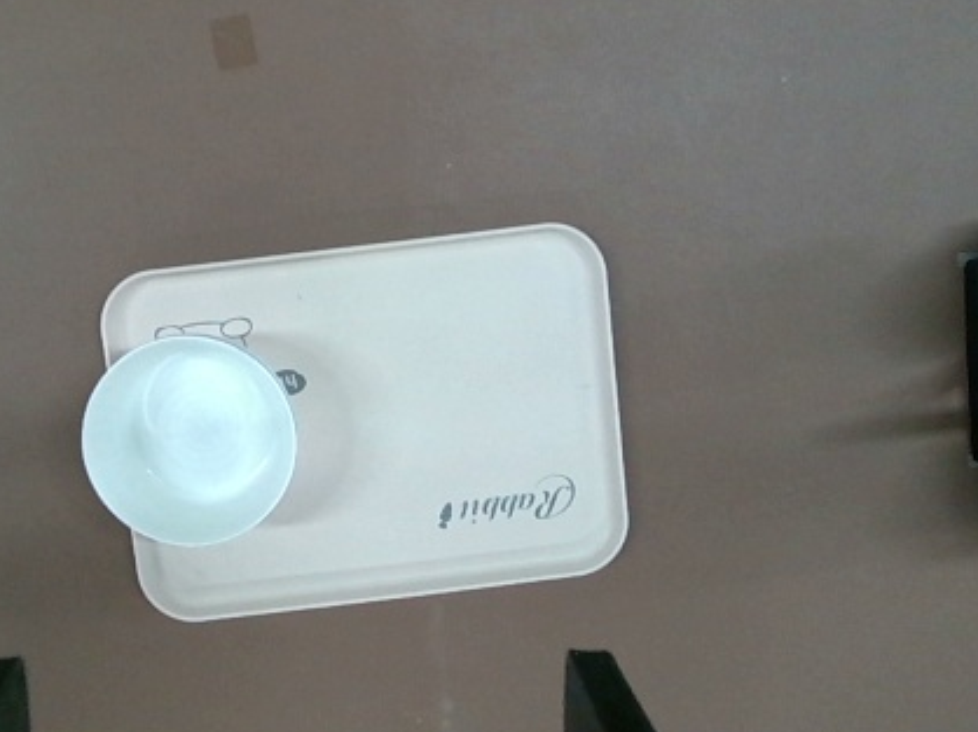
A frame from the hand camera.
Prompt: In the end effector's frame, what displacement reaches the tray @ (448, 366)?
Response: right by 0.06 m / up by 0.00 m / forward by 0.39 m

Prompt: how far ahead along the gripper direction is the white cup @ (188, 429)
Response: approximately 0.38 m

Prompt: Would the tool's pointing direction hit within 0.04 m of the white cup @ (188, 429)? True or false?
Response: false

